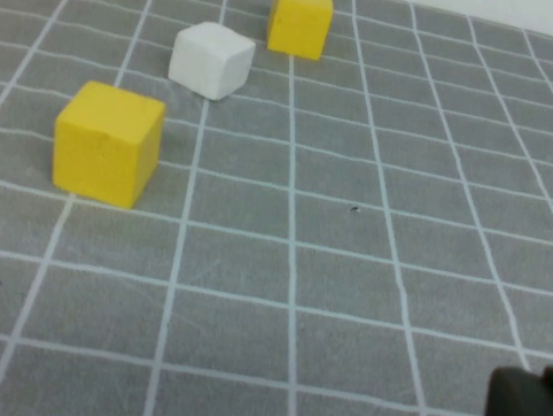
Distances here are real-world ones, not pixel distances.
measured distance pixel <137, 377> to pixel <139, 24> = 230 mm
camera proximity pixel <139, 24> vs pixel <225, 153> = pixel <225, 153>
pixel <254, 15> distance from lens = 431 mm
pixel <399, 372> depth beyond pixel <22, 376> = 42 mm
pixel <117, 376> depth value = 216 mm
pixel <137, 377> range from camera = 218 mm
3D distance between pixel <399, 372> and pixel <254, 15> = 260 mm
